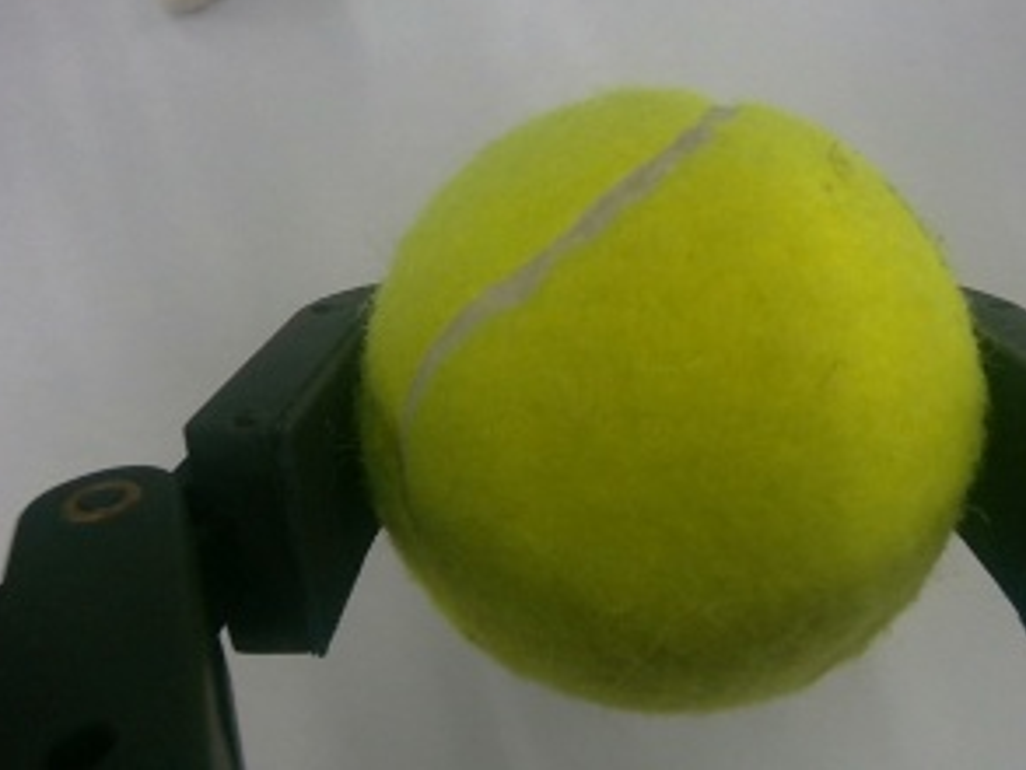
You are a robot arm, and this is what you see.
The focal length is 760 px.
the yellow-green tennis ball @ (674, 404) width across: 2.5 in
